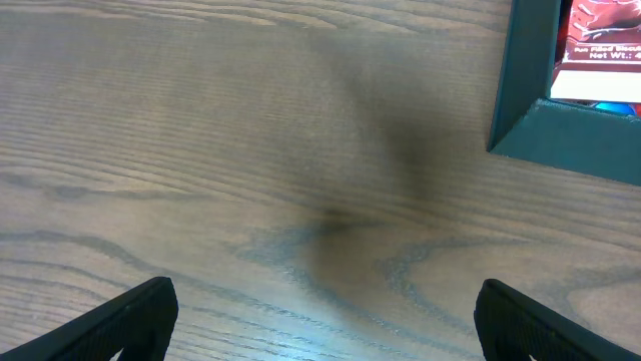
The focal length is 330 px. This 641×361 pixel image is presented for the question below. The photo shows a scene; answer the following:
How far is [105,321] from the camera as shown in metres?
0.070

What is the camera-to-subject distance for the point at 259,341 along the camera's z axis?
23.3cm

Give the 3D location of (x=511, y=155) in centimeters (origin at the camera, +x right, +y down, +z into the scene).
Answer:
(14.8, -2.0, 25.4)

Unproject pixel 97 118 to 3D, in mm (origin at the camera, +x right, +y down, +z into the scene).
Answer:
(-215, -59, 307)

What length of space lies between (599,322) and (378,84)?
23.6 centimetres

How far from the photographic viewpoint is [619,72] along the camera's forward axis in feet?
0.600

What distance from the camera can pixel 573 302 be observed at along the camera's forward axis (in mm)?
220

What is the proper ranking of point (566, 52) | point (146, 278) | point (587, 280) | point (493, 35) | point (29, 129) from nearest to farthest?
point (566, 52) < point (587, 280) < point (146, 278) < point (493, 35) < point (29, 129)

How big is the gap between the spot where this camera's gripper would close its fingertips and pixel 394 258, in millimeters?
157

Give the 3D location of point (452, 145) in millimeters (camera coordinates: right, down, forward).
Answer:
(105, -29, 263)

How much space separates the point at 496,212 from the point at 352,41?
0.640 ft

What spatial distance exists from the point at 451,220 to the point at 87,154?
322 millimetres

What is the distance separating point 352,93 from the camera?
287 mm

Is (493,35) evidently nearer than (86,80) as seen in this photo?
Yes

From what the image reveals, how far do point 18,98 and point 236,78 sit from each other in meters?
0.226

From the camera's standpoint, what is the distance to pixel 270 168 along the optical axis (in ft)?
0.896

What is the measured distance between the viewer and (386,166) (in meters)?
0.263

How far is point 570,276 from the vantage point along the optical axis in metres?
0.225

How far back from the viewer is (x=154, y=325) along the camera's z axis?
3.45 inches

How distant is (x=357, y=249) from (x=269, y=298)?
0.075m

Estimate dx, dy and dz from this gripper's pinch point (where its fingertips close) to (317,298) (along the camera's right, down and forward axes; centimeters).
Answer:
(-0.3, 5.2, 14.3)

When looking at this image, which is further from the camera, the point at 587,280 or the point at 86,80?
the point at 86,80

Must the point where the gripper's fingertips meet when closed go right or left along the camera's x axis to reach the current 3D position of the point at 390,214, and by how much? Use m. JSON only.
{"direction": "right", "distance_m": 0.053}

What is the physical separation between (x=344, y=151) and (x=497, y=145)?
0.386ft

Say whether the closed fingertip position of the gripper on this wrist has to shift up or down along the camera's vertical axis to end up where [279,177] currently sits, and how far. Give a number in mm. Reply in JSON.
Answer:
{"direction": "up", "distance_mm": 36}

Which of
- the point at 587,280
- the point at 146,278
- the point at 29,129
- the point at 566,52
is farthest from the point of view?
the point at 29,129
